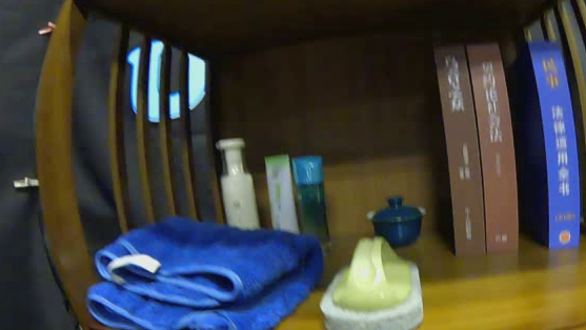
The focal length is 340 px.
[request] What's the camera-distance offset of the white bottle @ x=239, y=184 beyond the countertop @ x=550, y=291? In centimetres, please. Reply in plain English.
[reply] Just about 26.2 cm.
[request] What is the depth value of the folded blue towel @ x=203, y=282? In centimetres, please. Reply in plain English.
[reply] 23.6 cm from the camera.
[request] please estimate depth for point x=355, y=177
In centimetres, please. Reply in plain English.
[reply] Approximately 52.2 cm.
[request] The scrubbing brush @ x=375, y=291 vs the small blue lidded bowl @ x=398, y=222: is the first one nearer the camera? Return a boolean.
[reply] True
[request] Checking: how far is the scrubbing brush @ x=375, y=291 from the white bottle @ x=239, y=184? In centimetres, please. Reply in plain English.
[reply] approx 28.7 cm
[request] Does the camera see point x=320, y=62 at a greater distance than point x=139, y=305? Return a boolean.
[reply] True
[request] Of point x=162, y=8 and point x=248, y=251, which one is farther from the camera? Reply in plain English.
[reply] Point x=162, y=8 is farther.
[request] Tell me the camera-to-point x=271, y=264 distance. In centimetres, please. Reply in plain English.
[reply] 25.4 cm or so.
